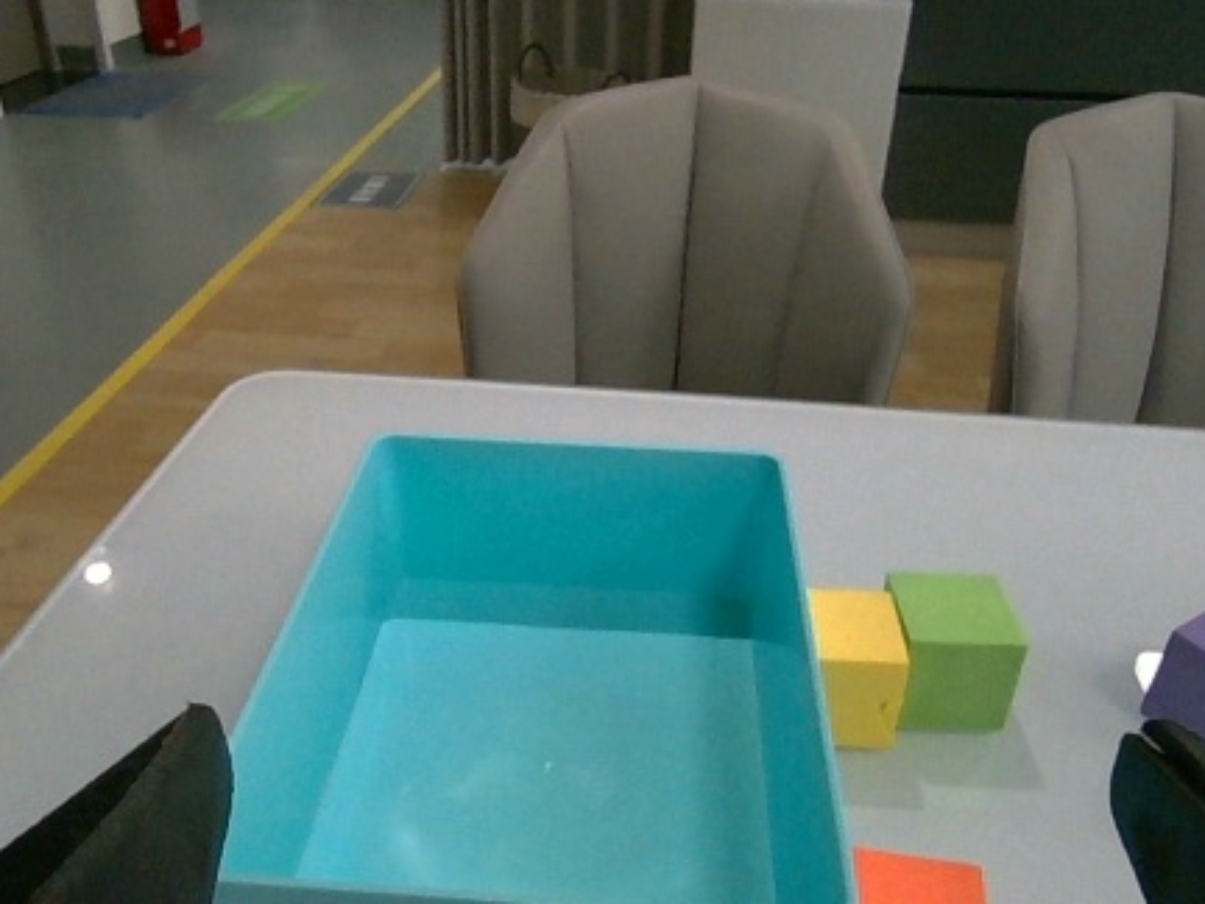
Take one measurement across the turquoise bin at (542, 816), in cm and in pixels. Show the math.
True size ≈ 23.8 cm
Opposite edges: (240, 716), (832, 767)
Size in pixels = √((832 − 240)² + (767 − 716)²) = 594 px
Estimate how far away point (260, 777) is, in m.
0.460
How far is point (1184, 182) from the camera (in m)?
0.980
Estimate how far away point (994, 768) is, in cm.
57.3
